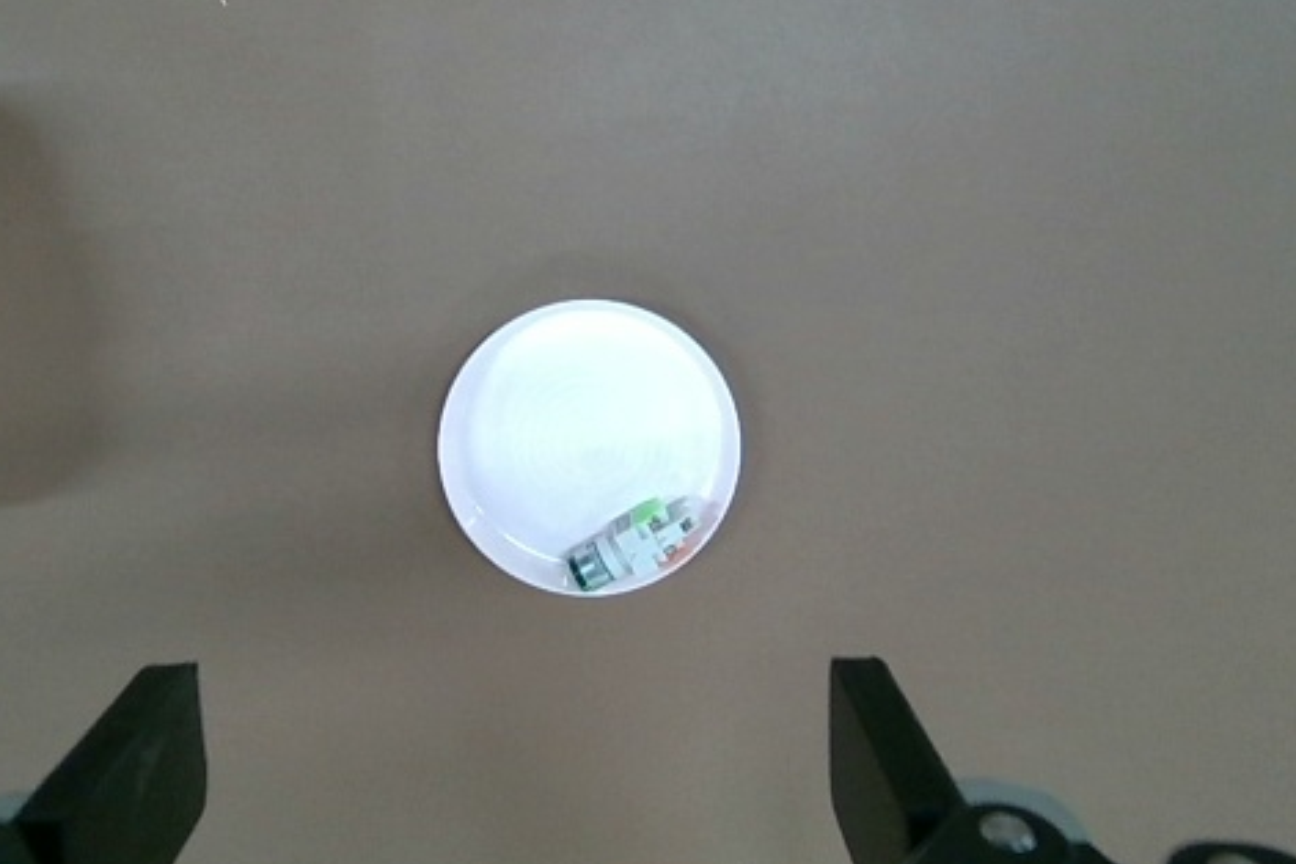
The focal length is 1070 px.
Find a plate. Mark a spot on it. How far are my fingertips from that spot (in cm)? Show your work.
Where the fingertips would meet: at (515, 681), depth ≈ 16.4 cm
Plate: at (590, 414), depth ≈ 65.9 cm
Ahead = object depth - fingertip depth = 65.9 - 16.4 = 49.5 cm
Right of the fingertips ≈ 1.3 cm
Down from the fingertips ≈ 1.5 cm
Straight-line distance = √(ahead² + right² + down²) = √(49.5² + 1.3² + 1.5²) = 49.5 cm
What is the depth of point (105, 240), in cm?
65.2
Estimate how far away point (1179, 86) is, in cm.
64.7
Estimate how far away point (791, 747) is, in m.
0.687
